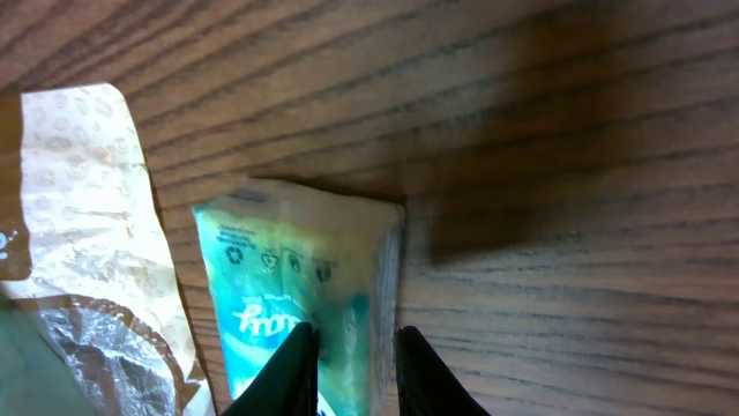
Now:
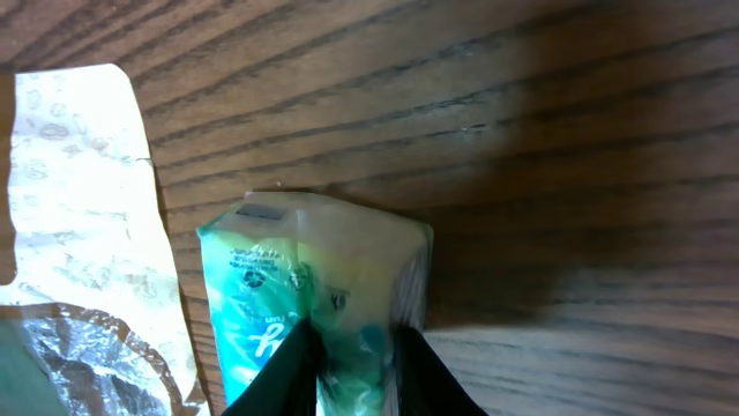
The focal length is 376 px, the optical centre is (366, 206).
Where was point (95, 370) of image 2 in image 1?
[105, 353]
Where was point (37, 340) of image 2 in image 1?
[53, 328]
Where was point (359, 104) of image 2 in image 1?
[319, 114]
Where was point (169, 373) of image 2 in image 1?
[171, 354]
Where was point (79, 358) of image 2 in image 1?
[90, 343]
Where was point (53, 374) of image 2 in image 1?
[68, 358]
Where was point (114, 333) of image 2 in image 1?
[121, 319]
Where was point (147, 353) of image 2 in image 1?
[150, 336]
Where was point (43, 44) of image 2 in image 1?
[44, 67]
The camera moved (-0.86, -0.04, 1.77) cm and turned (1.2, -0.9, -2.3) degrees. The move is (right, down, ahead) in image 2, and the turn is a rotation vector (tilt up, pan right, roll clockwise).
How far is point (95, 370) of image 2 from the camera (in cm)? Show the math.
Same point in image 1: (105, 353)
Lens distortion: small
Without the rotation = (105, 353) rotated by (-1.2, 0.9, 2.3) degrees = (106, 350)
Shift in y = 350 − 370 = -20 px
Pixels from centre = 350 − 206 = 144 px
Depth = (focal length × move down − pixels from centre × move ahead) / shift = (376 × (-0.04) − 144 × 1.77) / (-20) = (-15.04 − 254.88) / (-20) = -269.92 / (-20) = 13.5 cm
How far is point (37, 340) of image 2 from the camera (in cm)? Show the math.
Same point in image 1: (53, 328)
Lens distortion: small
Without the rotation = (53, 328) rotated by (-1.2, 0.9, 2.3) degrees = (56, 323)
Shift in x = 56 − 37 = 19 px
Pixels from centre = 56 − 366 = -310 px
Depth = (focal length × move right − pixels from centre × move ahead) / shift = (376 × (-0.86) − (-310) × 1.77) / 19 = (-323.36 − (-548.7)) / 19 = 225.34 / 19 = 11.9 cm
